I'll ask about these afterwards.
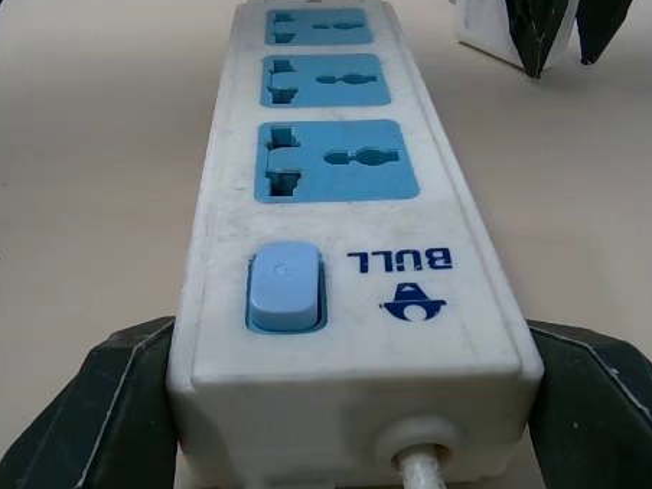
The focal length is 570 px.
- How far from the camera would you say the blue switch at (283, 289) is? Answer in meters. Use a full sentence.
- The blue switch at (283, 289) sits 0.084 meters from the camera.
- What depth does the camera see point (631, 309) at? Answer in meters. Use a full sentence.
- The distance between the lens and point (631, 309) is 0.134 meters.
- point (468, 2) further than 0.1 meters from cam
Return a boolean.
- true
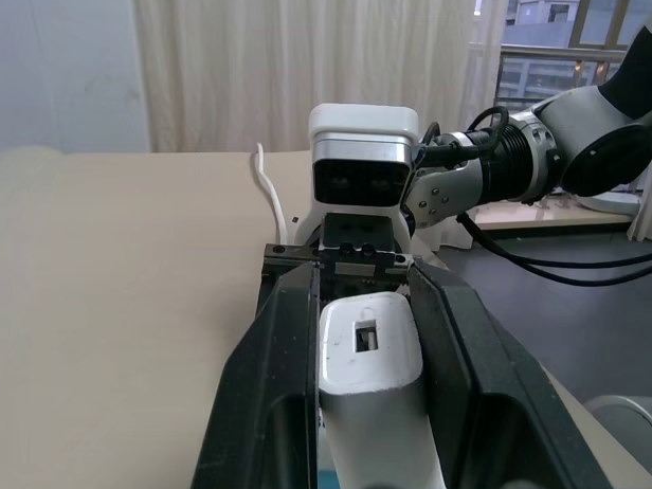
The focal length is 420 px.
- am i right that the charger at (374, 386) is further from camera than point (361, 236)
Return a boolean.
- false
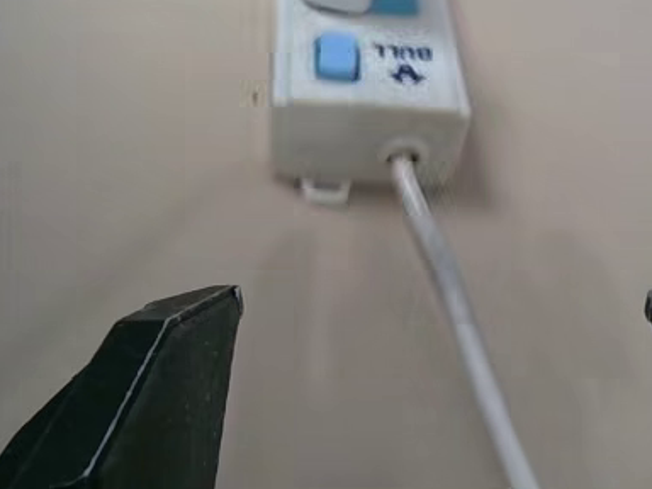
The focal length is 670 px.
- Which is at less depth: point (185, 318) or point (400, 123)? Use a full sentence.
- Out of point (185, 318) and point (400, 123), closest to the camera is point (185, 318).
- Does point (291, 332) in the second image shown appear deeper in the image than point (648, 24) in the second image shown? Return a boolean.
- false
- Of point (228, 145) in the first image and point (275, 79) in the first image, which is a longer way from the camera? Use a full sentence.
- Checking point (228, 145) in the first image against point (275, 79) in the first image, the farther from the camera turns out to be point (275, 79) in the first image.
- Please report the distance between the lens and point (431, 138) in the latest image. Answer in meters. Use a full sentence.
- The range from the camera to point (431, 138) in the latest image is 0.202 meters.
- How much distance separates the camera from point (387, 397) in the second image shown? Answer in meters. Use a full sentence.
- The distance between the lens and point (387, 397) in the second image shown is 0.077 meters.
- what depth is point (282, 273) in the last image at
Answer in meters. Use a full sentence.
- Relative to the camera, point (282, 273) in the last image sits at a depth of 0.209 meters.
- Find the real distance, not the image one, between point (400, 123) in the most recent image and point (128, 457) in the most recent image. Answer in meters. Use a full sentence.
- Point (400, 123) in the most recent image and point (128, 457) in the most recent image sit about 0.149 meters from each other.
